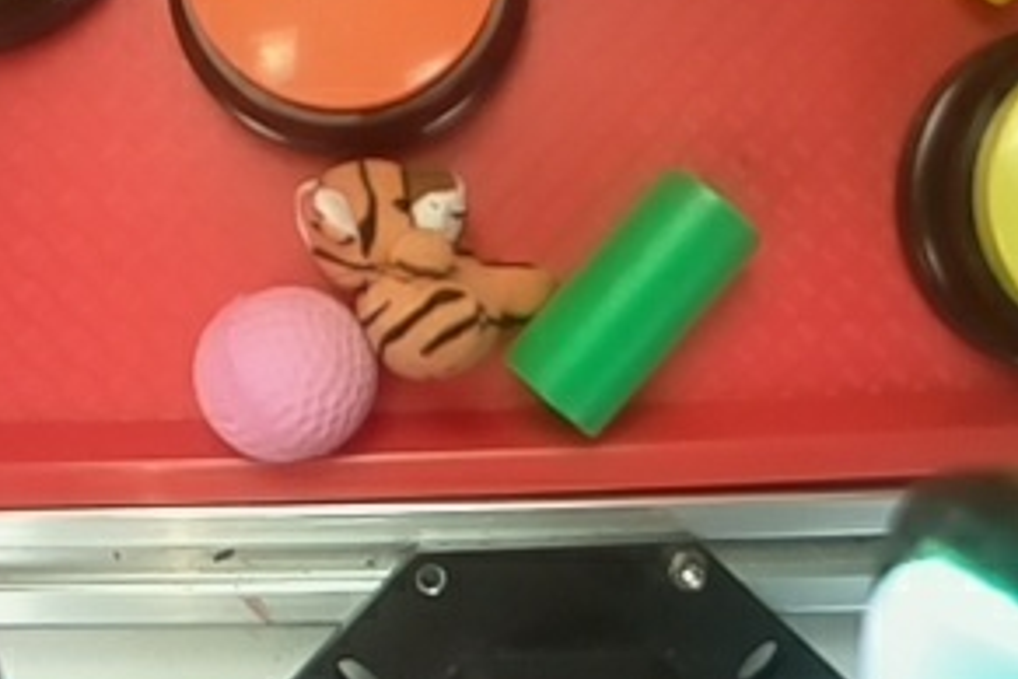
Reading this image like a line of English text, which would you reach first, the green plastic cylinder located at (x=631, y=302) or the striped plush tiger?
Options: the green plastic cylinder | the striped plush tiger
the striped plush tiger
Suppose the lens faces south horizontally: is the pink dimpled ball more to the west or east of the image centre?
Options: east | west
east
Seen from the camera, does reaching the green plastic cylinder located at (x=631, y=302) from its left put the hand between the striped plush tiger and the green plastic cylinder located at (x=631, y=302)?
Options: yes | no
yes
